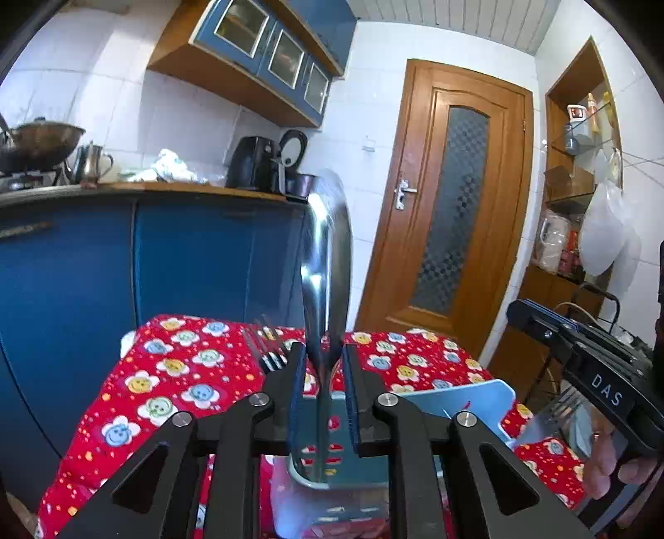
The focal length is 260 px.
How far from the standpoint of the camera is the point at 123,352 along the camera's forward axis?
0.312 meters

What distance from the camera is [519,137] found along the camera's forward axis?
1.026 meters

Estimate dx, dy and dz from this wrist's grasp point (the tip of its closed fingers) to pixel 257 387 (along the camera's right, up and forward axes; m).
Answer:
(-0.080, -0.085, 0.143)

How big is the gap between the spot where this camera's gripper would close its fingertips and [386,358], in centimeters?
28.6

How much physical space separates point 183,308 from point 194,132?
0.871 metres

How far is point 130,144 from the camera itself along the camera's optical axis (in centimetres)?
67.5

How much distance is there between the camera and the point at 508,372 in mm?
1036

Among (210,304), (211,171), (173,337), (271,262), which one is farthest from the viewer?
(211,171)

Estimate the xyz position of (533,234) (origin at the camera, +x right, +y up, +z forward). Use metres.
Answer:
(1.186, 0.283, 1.093)

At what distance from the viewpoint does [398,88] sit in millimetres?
1223

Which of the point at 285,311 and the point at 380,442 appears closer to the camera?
the point at 380,442

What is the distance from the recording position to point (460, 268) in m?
1.356

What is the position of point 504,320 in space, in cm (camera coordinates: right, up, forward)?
(104.9, -21.2, 123.5)

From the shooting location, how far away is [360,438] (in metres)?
0.067

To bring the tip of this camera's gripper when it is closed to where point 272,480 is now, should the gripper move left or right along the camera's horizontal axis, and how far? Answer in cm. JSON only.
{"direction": "left", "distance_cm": 4.2}

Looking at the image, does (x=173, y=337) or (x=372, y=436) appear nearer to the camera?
(x=372, y=436)

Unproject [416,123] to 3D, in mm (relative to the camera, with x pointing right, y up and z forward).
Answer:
(531, 956, 1239)

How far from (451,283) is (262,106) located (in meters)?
1.483

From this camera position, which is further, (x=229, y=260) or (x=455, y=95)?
(x=455, y=95)

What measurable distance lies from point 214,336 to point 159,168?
0.513 metres

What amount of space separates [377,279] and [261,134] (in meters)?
1.166

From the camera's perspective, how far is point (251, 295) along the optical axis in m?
0.982

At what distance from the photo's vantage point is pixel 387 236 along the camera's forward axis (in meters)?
1.453

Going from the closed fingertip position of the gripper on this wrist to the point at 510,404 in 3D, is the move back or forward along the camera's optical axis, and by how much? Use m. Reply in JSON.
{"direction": "forward", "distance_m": 0.032}

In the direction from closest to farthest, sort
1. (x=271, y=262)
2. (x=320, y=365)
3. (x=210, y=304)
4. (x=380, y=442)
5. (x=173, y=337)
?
(x=380, y=442) < (x=320, y=365) < (x=173, y=337) < (x=210, y=304) < (x=271, y=262)

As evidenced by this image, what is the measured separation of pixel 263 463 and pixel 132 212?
21.19 inches

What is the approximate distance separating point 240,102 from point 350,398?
1502 mm
